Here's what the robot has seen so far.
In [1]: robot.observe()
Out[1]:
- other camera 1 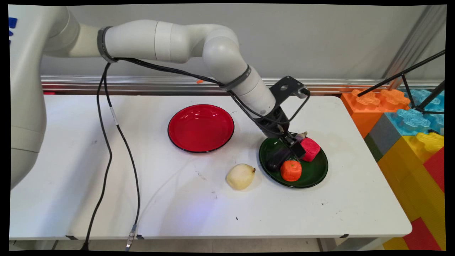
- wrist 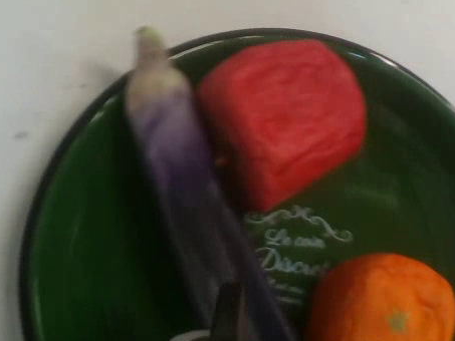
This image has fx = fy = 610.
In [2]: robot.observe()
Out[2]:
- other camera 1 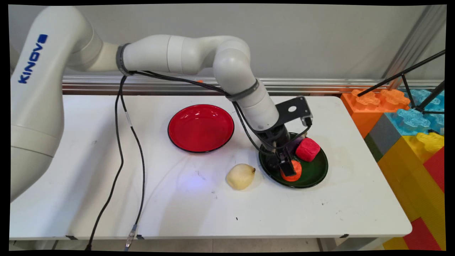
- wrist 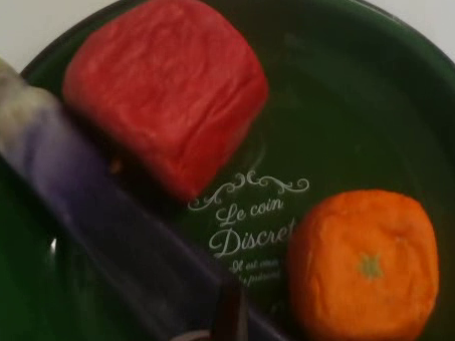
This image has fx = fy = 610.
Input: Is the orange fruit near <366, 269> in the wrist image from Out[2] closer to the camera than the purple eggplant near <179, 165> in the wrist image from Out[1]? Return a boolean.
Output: True
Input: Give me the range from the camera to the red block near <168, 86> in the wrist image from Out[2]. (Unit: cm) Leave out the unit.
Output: 21.5
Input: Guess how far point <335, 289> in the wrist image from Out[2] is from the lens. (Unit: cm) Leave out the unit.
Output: 20.7
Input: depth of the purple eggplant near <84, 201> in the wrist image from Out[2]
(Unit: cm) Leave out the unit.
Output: 22.7
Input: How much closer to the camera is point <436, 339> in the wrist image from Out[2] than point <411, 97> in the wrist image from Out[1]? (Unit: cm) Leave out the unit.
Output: 5.9
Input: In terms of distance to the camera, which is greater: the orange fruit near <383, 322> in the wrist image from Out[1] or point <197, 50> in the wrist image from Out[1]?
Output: point <197, 50> in the wrist image from Out[1]
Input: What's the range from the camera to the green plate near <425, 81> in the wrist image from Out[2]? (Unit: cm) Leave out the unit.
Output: 25.1
